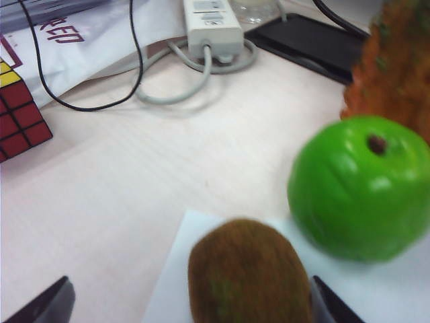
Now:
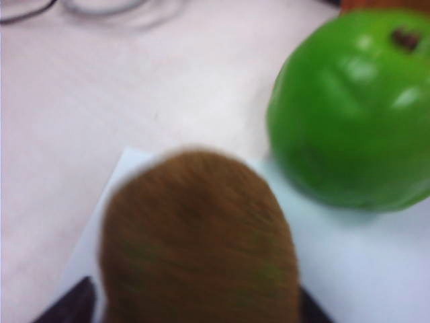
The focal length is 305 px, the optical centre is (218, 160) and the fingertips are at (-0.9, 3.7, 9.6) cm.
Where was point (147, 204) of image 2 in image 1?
[218, 256]
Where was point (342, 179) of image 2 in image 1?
[339, 239]
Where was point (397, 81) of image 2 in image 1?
[371, 173]
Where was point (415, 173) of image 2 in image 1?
[388, 235]
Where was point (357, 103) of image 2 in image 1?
[344, 189]
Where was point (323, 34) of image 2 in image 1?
[323, 138]
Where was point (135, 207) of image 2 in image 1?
[211, 258]
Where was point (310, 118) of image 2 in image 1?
[315, 196]
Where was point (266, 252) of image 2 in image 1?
[294, 287]
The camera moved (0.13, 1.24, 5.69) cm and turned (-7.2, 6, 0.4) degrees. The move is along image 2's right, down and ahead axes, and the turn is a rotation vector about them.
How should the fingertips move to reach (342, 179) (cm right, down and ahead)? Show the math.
In image 1: (339, 239)
Lens distortion: small
Without the rotation = (339, 239) rotated by (7.2, -6, -0.4) degrees = (301, 196)
Disparity in x = 301 - 342 = -41 px
Pixels from centre = 301 - 218 = 83 px
Depth = (focal length * move right - pixels from centre * move ahead) / disparity = (305 * 0.13 - 83 * 5.69) / (-41) = (39.65 - 472.27) / (-41) = -432.62 / (-41) = 10.6 cm
Right of the camera = (x - centre x) * depth / focal length = (342 - 218) * 10.6 / 305 = 4.3 cm
Down from the camera = (y - centre y) * depth / focal length = (179 - 160) * 10.6 / 305 = 0.7 cm
Offset = (right, down, depth) - fingertips = (4.3, 0.7, 10.6) - (-0.9, 3.7, 9.6) = (5.2, -3.0, 1.0) cm
If I closed now, would that point be between the fingertips? no
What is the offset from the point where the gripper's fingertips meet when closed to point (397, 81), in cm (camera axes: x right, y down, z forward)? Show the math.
In image 1: (371, 173)
Lens distortion: small
Without the rotation = (371, 173) rotated by (7.2, -6, -0.4) degrees = (333, 134)
Disparity in x = 333 - 397 = -64 px
Pixels from centre = 333 - 218 = 115 px
Depth = (focal length * move right - pixels from centre * move ahead) / disparity = (305 * 0.13 - 115 * 5.69) / (-64) = (39.65 - 654.35) / (-64) = -614.7 / (-64) = 9.6 cm
Right of the camera = (x - centre x) * depth / focal length = (397 - 218) * 9.6 / 305 = 5.6 cm
Down from the camera = (y - centre y) * depth / focal length = (81 - 160) * 9.6 / 305 = -2.5 cm
Offset = (right, down, depth) - fingertips = (5.6, -2.5, 9.6) - (-0.9, 3.7, 9.6) = (6.5, -6.2, 0.0) cm
If I closed now, would that point be between the fingertips? no
